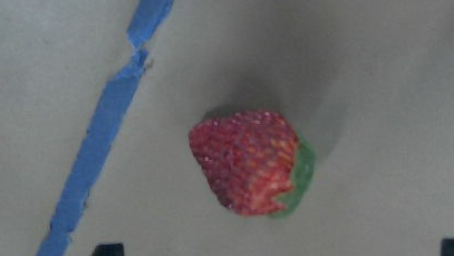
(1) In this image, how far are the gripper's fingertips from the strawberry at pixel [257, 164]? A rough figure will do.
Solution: The gap is 3 cm.
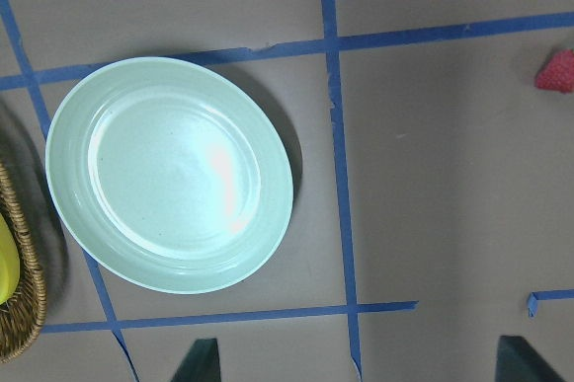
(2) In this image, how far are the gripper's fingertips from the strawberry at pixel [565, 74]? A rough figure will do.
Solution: The gap is 27 cm.
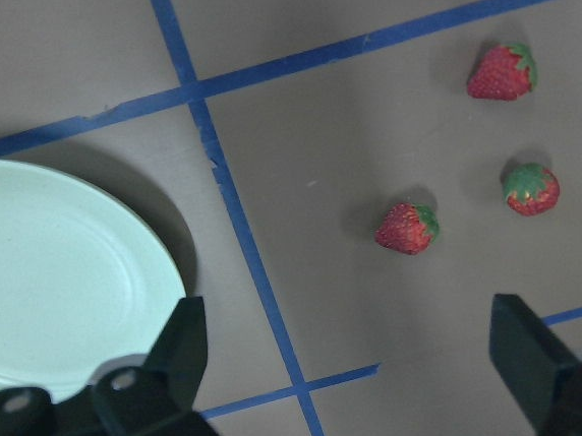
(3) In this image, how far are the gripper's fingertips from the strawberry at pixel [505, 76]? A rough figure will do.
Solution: The gap is 16 cm.
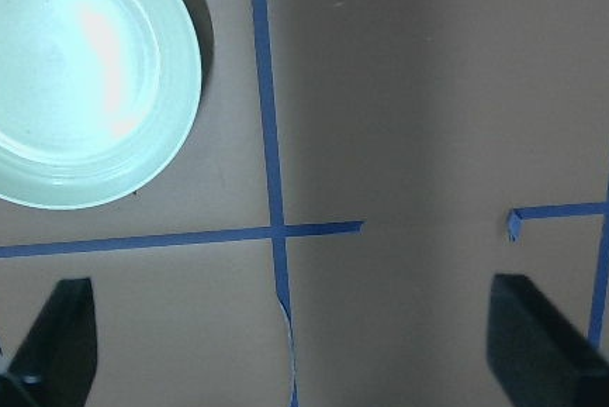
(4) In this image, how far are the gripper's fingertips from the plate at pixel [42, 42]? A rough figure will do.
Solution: The gap is 31 cm.
